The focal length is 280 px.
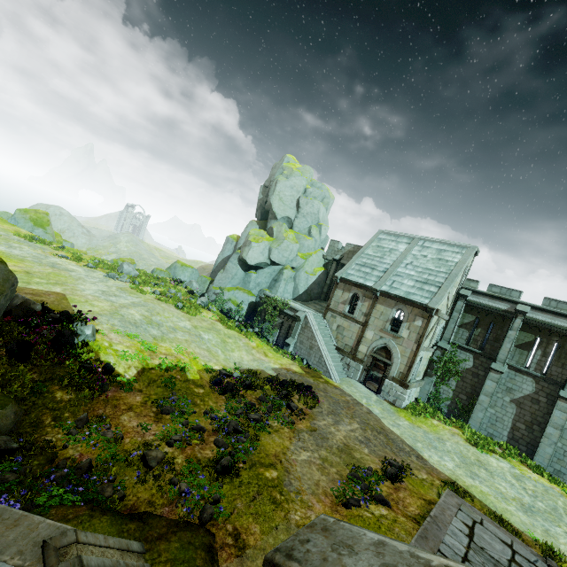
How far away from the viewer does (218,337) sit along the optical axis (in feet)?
63.9

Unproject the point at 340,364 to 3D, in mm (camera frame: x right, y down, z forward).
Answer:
(4686, 6648, 23250)

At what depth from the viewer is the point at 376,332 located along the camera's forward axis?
73.4 feet

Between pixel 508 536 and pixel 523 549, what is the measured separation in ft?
1.45

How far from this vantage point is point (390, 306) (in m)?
22.1

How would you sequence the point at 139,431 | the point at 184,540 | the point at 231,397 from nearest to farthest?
1. the point at 184,540
2. the point at 139,431
3. the point at 231,397

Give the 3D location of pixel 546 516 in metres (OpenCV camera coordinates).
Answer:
(11.99, 10.61, 12.94)

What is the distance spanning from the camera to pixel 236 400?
13.1 m

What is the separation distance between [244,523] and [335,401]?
35.8ft

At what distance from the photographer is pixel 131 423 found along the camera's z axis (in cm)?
941

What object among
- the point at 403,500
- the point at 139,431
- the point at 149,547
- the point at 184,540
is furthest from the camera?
the point at 403,500

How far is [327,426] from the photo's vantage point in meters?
14.0

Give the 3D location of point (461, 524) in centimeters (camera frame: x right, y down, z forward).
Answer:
(533, 724, 850)

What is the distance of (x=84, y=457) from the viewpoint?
7.58m

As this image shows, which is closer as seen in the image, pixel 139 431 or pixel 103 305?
pixel 139 431

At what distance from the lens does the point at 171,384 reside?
1202 centimetres

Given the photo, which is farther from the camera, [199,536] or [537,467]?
[537,467]

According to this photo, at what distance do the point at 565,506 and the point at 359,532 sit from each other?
808 inches

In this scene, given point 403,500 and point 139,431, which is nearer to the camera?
point 139,431

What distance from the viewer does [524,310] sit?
1994cm

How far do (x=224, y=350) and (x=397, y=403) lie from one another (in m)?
12.6

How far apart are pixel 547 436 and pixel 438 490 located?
12.2m

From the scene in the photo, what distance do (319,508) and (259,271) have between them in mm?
23602
